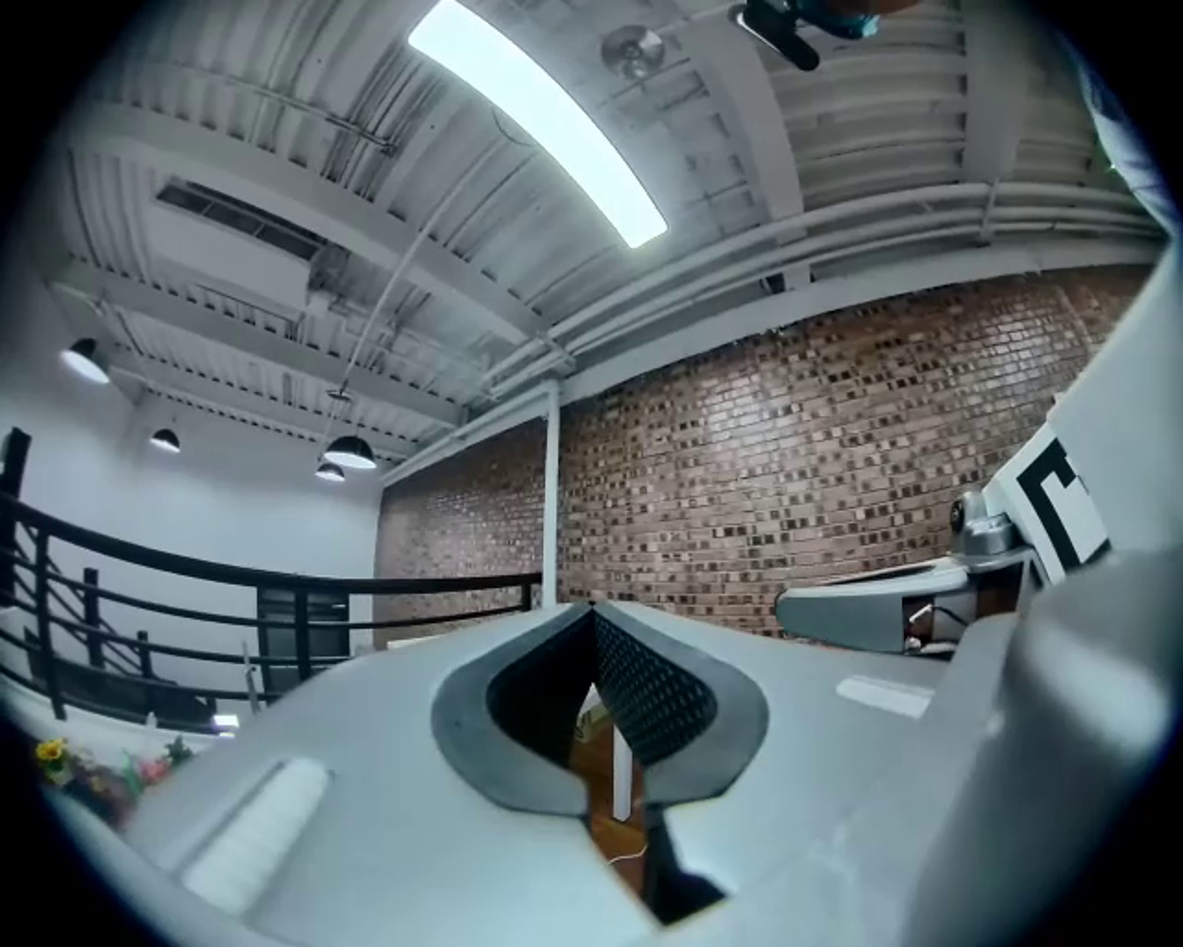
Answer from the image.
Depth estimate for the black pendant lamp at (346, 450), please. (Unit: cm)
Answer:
198.8 centimetres.
